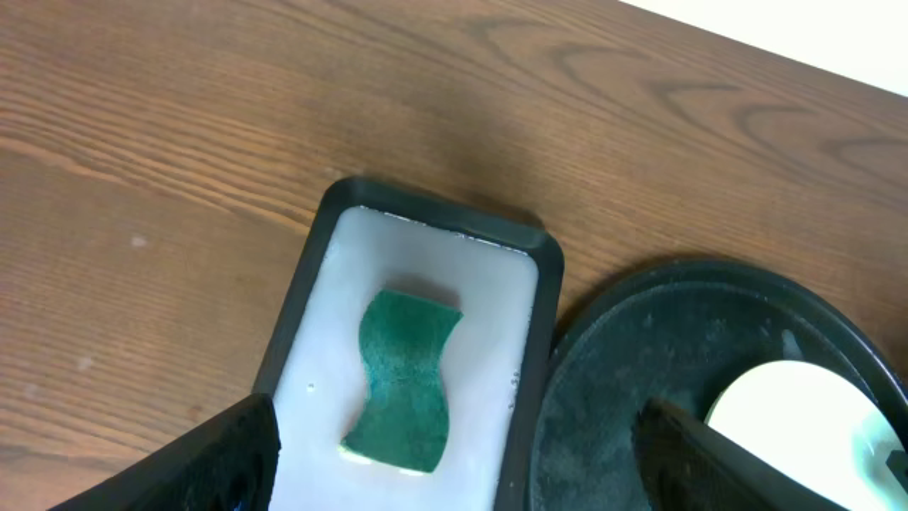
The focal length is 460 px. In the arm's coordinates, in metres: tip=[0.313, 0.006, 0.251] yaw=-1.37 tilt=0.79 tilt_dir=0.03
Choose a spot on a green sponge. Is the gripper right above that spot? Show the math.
Green sponge: pixel (399, 435)
Where the gripper would land: (394, 412)
Offset right in the image ≈ 0.004 m
Offset up in the image ≈ -0.014 m
Image right, in the arm's axes = (cos(yaw), sin(yaw)) = (cos(-1.37), sin(-1.37)) = (0.199, -0.980)
Image up, in the arm's axes = (-sin(yaw), cos(yaw)) = (0.980, 0.199)
Move = offset right × image right + offset up × image up = 0.004 × (0.199, -0.980) + (-0.014) × (0.980, 0.199) = (-0.013, -0.007) m
Target = tip + move = (0.313, 0.006) + (-0.013, -0.007) = (0.300, -0.001) m
Length of the move = √((-0.013)² + (-0.007)²) = 0.015 m
Lined up (within 0.02 m)? 0.015 < 0.02, so yes
